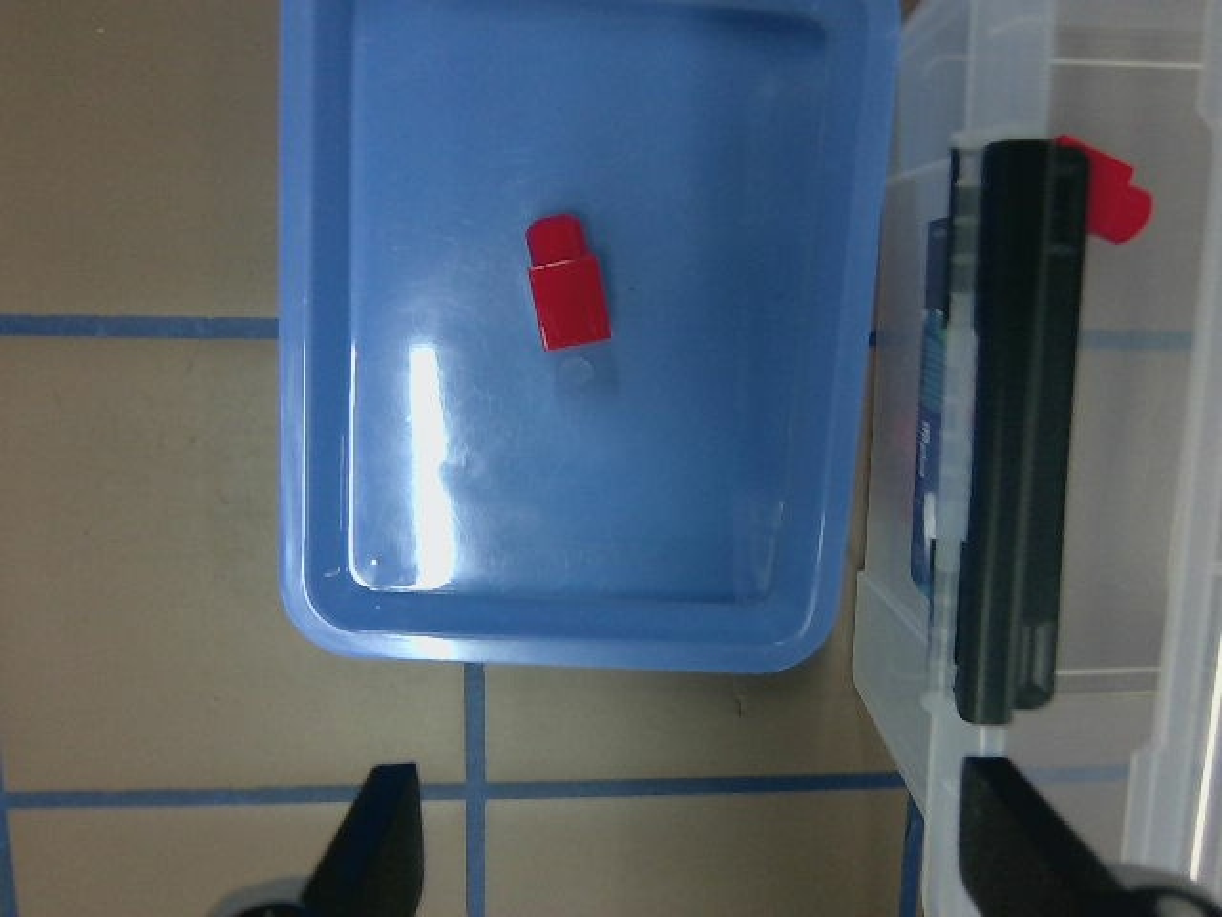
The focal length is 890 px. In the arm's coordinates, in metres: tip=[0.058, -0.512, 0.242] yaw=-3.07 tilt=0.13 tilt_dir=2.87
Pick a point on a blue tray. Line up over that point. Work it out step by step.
Blue tray: pixel (625, 501)
Where the gripper would land: (579, 501)
Offset right in the picture ≈ 0.022 m
Offset up in the picture ≈ -0.002 m
Picture right, in the arm's axes = (cos(yaw), sin(yaw)) = (cos(-3.07), sin(-3.07)) = (-0.997, -0.072)
Picture up, in the arm's axes = (-sin(yaw), cos(yaw)) = (0.072, -0.997)
Move = offset right × picture right + offset up × picture up = 0.022 × (-0.997, -0.072) + (-0.002) × (0.072, -0.997) = (-0.022, 0.000) m
New position = tip + move = (0.058, -0.512) + (-0.022, 0.000) = (0.036, -0.512) m
Distance to move = √((-0.022)² + 0.000²) = 0.022 m
Lined up to begin with (within 0.02 m)? 0.022 ≥ 0.02, so no
